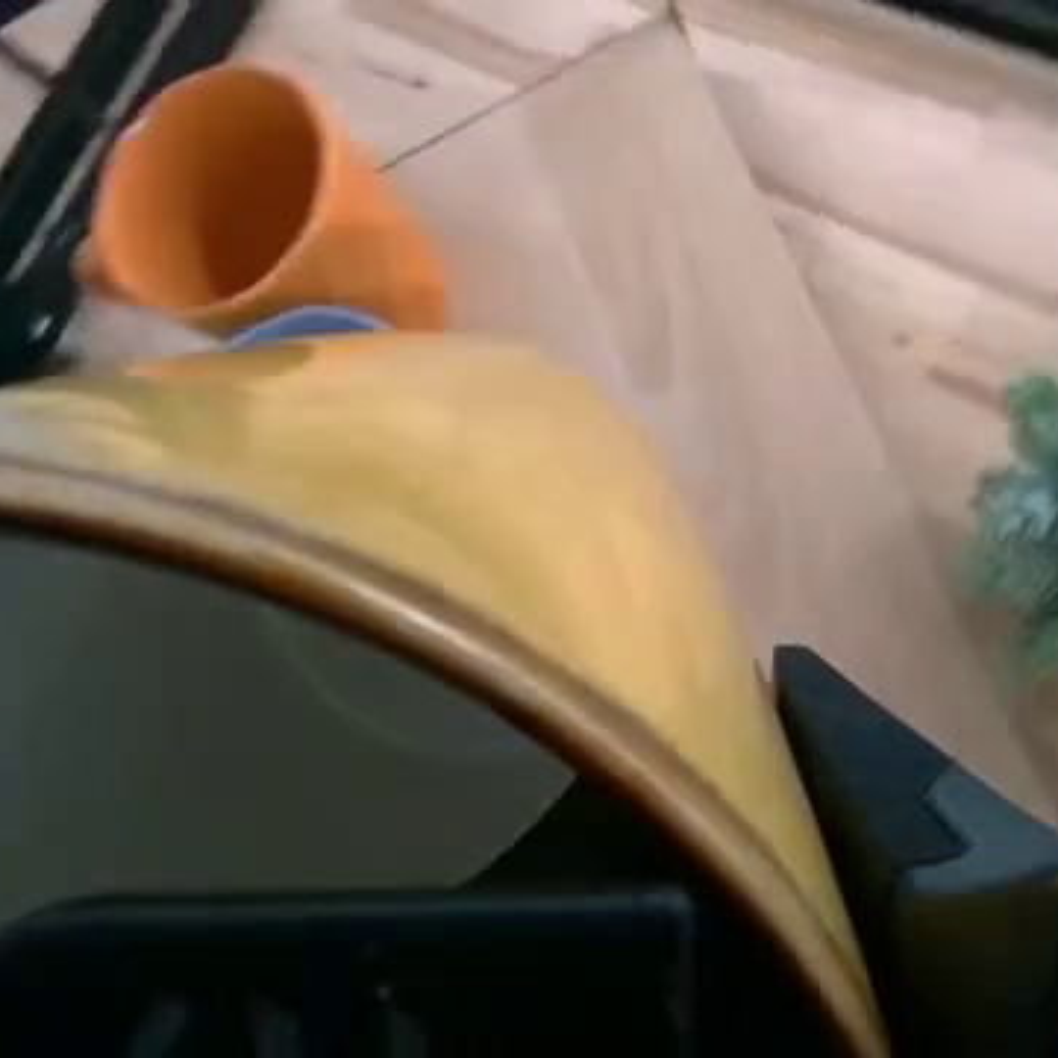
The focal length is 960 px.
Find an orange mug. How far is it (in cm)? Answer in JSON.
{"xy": [251, 221], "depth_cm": 35.2}
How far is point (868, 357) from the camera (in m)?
0.379
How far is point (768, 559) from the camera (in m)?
0.331
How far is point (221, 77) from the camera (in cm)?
30.4
